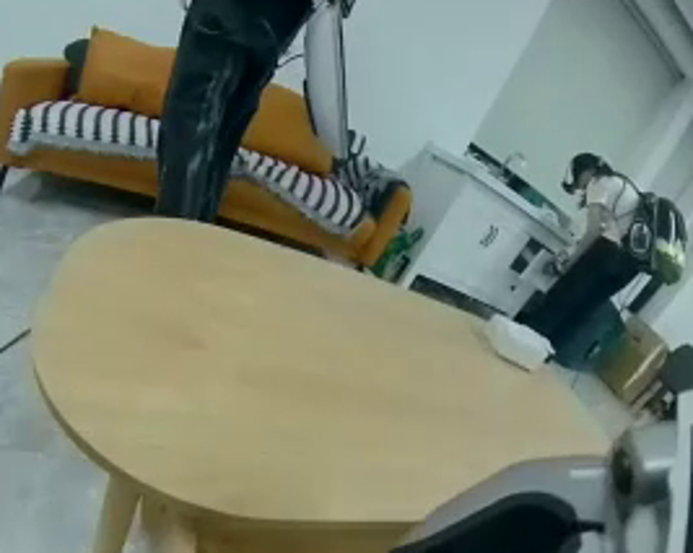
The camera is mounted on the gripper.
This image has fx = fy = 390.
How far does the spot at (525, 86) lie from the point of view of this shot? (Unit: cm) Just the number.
245

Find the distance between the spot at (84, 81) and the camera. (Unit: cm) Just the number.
148

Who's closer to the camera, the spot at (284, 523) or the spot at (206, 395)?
spot at (284, 523)

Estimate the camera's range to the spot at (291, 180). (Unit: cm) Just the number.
164

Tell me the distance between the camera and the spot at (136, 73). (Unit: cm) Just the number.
155

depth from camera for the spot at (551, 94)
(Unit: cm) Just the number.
252

